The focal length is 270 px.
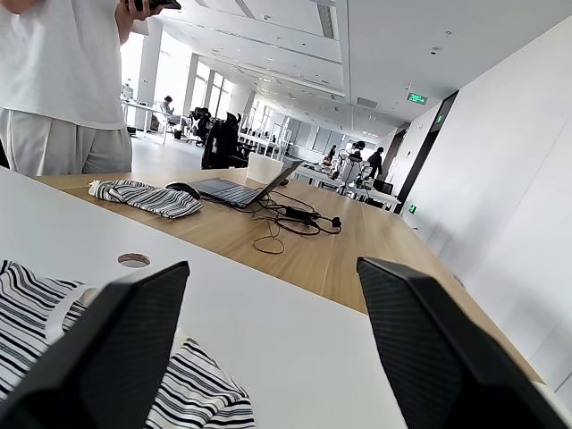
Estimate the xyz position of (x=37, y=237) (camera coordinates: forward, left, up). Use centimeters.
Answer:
(41.5, 37.8, -0.5)

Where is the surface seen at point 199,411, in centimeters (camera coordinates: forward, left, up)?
(23.7, 7.4, -15.5)

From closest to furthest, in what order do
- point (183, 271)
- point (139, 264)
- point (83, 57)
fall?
point (183, 271) < point (139, 264) < point (83, 57)

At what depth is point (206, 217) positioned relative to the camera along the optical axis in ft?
2.336

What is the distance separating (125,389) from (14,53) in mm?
1091

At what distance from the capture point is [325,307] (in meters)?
0.449

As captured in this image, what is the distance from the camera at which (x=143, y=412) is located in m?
0.071

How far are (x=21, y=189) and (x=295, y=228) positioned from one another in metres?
0.647

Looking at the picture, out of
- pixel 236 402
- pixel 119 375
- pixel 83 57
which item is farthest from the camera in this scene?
pixel 83 57

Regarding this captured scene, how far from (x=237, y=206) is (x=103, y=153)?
494 millimetres

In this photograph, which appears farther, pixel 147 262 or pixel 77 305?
pixel 147 262

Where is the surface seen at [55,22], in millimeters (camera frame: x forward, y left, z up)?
(730, 632, 586)

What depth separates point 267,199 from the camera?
1055 mm

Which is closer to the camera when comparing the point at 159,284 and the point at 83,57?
the point at 159,284

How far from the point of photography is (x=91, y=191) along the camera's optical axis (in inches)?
24.87

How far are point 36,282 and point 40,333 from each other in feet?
0.257

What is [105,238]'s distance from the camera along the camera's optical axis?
46.3 cm

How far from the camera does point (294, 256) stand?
0.652 m

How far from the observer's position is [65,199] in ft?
1.814

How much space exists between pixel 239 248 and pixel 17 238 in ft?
1.198

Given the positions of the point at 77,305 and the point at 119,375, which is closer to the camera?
the point at 119,375

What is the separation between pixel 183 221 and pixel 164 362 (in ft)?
1.989

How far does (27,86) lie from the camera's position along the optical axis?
2.425 feet
